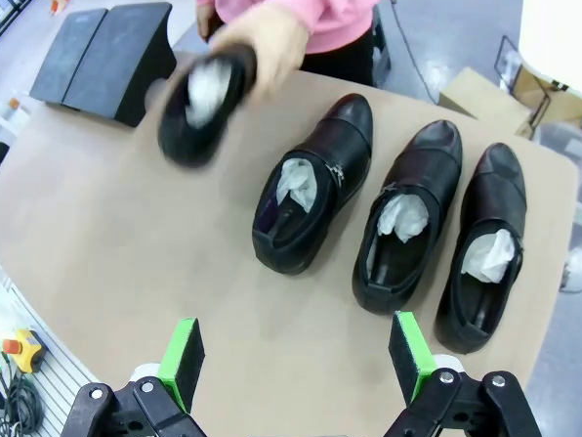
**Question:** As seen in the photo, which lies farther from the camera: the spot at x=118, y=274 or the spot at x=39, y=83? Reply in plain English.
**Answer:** The spot at x=39, y=83 sits farther back.

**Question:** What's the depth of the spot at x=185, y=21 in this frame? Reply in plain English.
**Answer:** The camera is 223.2 centimetres from the spot at x=185, y=21.

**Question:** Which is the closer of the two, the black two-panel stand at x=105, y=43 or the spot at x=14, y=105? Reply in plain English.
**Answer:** Going with the black two-panel stand at x=105, y=43.

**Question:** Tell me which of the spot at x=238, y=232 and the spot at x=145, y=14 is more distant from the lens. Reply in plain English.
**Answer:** The spot at x=145, y=14 is more distant.

